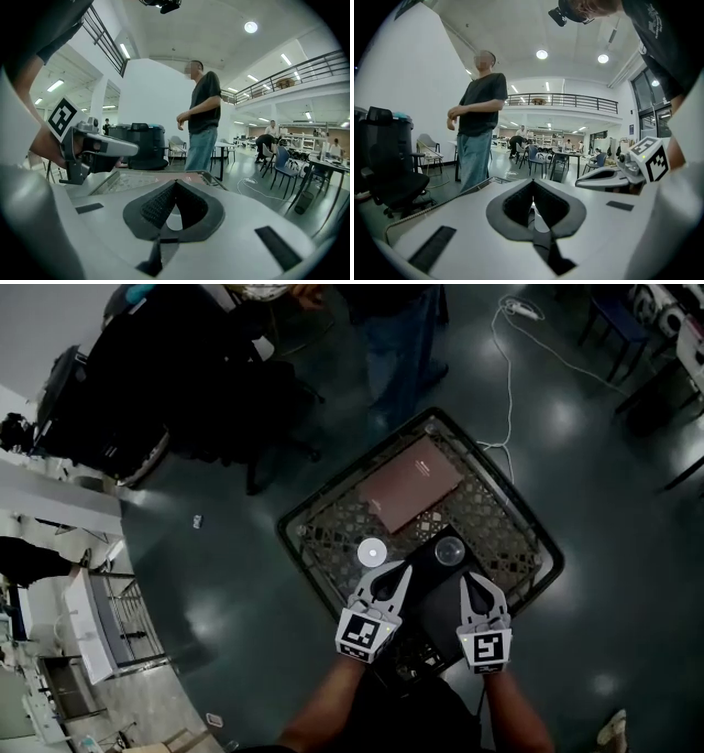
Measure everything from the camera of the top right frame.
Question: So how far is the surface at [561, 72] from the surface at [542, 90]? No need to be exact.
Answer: 2.7 m.

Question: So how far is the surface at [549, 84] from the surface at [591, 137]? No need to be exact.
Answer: 5.4 m.

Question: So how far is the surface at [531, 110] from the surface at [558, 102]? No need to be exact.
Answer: 1.5 m.

